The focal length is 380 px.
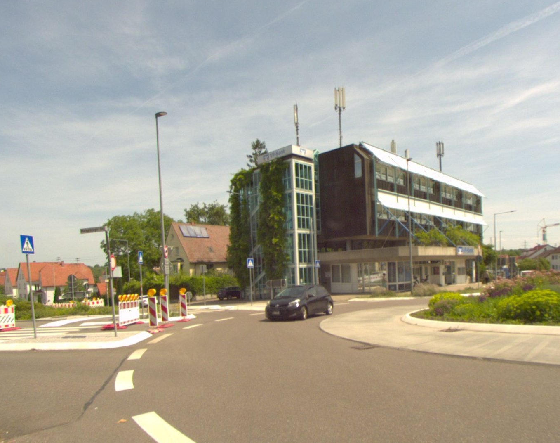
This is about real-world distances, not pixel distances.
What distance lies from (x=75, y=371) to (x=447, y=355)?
7.60 meters

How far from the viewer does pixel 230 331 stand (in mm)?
13136

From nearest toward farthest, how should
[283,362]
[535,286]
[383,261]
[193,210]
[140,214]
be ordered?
[283,362] < [535,286] < [383,261] < [140,214] < [193,210]

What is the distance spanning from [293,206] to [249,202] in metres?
6.18

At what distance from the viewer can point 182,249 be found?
193 feet

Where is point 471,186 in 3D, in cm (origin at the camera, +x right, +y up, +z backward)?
(2729, 491, -5255)

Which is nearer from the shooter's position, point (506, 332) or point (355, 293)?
point (506, 332)

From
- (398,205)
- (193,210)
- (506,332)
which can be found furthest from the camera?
(193,210)

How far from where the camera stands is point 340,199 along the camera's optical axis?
35.5 metres

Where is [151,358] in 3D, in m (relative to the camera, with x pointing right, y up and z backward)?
(-2.98, -3.22, -8.71)

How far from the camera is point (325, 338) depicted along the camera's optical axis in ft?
32.8

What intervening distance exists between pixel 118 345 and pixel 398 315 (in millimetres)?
11498

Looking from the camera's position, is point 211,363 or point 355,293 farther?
point 355,293

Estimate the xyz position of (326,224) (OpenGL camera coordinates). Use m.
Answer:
(4.71, -0.36, -36.56)

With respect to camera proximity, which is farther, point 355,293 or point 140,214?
point 140,214

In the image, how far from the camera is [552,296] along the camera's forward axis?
9.12 m

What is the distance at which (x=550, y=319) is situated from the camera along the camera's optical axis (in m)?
8.47

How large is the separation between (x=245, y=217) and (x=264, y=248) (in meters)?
5.46

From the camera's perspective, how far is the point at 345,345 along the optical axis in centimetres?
892

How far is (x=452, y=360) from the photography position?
6.26 metres

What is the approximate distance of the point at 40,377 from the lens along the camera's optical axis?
24.4ft

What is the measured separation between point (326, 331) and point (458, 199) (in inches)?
1722

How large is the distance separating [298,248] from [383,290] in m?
9.02
